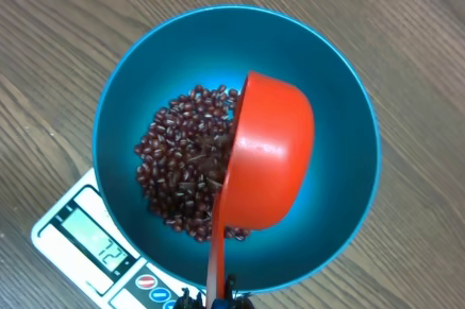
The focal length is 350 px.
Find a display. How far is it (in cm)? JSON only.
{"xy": [80, 224], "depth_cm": 25.7}
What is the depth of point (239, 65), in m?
0.246
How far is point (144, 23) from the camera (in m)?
0.298
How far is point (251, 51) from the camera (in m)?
0.235
